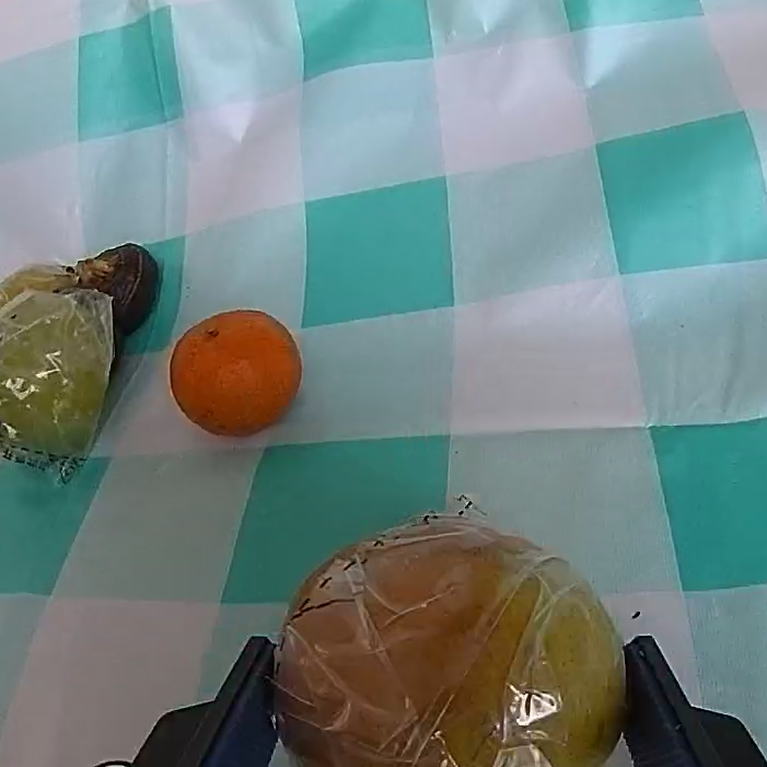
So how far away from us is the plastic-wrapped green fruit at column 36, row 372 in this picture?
The plastic-wrapped green fruit at column 36, row 372 sits 18.2 centimetres from the camera.
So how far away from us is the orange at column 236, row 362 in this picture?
The orange at column 236, row 362 sits 18.8 centimetres from the camera.
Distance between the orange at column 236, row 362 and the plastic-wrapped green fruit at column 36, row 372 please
The vector from the orange at column 236, row 362 to the plastic-wrapped green fruit at column 36, row 372 has a length of 6.9 centimetres.
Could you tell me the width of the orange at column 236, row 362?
Side to side, the width of the orange at column 236, row 362 is about 4.1 centimetres.
